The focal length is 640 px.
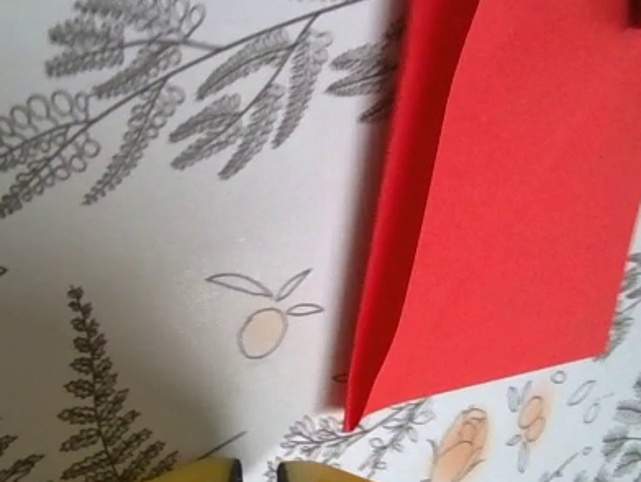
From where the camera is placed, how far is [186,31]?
77mm

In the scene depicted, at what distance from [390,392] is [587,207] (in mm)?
65

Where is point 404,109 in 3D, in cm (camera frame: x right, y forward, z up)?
(1.3, 10.2, 2.1)

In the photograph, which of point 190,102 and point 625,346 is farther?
point 625,346

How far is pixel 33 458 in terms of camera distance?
7.5cm

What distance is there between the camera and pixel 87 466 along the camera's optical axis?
0.08 m

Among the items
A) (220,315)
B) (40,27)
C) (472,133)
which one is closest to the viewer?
(40,27)

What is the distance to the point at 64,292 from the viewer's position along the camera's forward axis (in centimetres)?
7.3

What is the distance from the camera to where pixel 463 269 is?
0.402ft

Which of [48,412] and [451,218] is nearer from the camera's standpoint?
[48,412]

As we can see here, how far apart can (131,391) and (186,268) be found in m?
0.02

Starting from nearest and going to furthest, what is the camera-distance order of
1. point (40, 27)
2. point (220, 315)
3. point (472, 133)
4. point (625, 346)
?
1. point (40, 27)
2. point (220, 315)
3. point (472, 133)
4. point (625, 346)

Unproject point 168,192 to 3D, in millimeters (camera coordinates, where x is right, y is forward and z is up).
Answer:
(-19, 80, 6)

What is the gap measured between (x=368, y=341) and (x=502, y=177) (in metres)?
0.04

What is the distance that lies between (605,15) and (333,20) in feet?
0.23

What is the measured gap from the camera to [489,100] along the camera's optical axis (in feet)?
0.38

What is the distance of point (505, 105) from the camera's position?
120 millimetres

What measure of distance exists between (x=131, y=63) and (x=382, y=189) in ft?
0.15

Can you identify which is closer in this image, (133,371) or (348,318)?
(133,371)

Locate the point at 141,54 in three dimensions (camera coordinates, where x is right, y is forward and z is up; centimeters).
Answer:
(-2.1, 7.4, 2.2)

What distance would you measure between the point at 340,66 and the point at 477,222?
44mm

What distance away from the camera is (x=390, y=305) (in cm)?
11.1

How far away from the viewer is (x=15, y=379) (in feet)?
0.23
